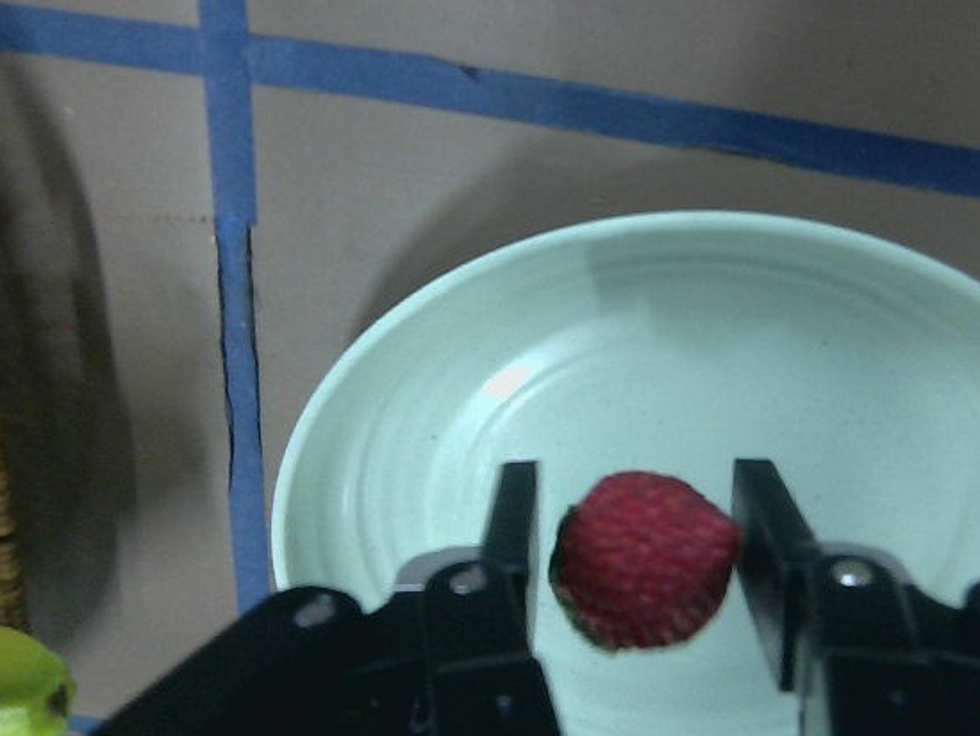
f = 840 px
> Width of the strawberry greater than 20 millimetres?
Yep.
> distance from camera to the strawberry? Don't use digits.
One hundred forty-five millimetres.
